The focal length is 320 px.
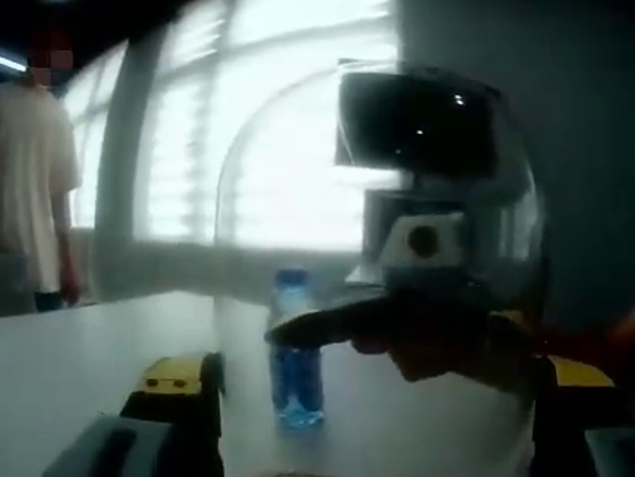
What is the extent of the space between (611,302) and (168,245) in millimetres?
2374

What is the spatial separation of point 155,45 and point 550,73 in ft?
9.524

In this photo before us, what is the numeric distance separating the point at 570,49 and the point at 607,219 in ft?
2.697

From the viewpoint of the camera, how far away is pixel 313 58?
148.3 cm

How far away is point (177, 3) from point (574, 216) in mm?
3324

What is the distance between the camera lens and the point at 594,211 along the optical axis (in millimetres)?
884

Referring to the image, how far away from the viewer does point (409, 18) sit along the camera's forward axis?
126.1 cm

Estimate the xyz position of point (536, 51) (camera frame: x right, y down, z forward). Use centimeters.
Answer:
(95.2, -86.4, 97.7)

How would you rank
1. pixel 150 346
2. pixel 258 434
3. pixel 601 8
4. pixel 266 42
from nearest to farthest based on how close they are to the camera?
pixel 258 434, pixel 150 346, pixel 601 8, pixel 266 42

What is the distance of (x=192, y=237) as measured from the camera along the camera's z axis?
1.766 meters

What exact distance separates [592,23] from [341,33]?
1364mm

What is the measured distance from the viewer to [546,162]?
979 mm

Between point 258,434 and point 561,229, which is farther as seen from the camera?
point 561,229

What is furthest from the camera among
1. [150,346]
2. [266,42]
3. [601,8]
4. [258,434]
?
[266,42]

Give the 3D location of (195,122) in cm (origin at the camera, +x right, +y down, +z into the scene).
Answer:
(-79.9, -70.9, 179.3)

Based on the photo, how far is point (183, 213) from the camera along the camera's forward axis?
1.802 metres

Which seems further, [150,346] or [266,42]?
[266,42]

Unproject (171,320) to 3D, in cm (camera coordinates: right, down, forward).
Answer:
(-42.1, 22.9, 80.4)

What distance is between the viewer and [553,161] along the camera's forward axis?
3.164ft

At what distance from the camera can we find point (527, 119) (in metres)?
1.012

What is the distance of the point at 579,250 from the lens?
91.6cm

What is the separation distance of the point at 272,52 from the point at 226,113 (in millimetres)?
443

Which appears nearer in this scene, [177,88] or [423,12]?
[423,12]
